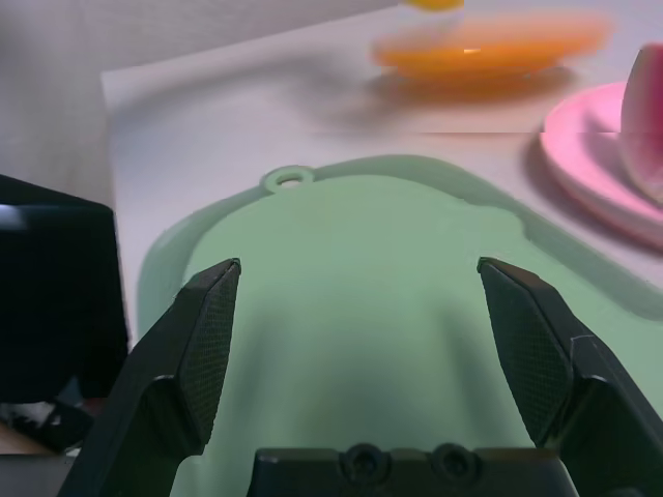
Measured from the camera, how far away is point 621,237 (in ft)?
0.713

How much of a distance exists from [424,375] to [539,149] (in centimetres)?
21.7

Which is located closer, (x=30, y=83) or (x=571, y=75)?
(x=571, y=75)

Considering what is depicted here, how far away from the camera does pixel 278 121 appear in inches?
15.77

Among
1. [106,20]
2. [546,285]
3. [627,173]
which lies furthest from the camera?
[106,20]

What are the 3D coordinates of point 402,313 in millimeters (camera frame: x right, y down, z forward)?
(37, 32, 198)

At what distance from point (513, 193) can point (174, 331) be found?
24.2 cm

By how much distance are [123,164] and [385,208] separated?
0.249 m

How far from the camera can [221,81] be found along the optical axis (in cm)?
51.7

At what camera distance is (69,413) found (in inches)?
29.17

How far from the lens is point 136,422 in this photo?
0.070 meters

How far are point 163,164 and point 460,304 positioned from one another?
28.2 cm

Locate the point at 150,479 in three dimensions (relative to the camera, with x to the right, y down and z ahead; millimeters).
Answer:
(-32, 43, 74)

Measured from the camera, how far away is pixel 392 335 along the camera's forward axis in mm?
188

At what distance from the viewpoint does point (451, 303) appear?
19.8cm

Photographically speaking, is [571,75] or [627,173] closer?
[627,173]

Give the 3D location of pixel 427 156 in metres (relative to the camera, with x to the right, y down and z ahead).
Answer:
(0.078, -0.071, 0.315)

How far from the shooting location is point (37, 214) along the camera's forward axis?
45.0 centimetres

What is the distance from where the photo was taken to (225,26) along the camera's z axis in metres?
0.889

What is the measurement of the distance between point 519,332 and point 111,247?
20.02 inches

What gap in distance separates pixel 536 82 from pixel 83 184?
98.8 cm

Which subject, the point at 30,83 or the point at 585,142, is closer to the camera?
the point at 585,142

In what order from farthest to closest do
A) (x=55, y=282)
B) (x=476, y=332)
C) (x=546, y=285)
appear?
(x=55, y=282) → (x=476, y=332) → (x=546, y=285)
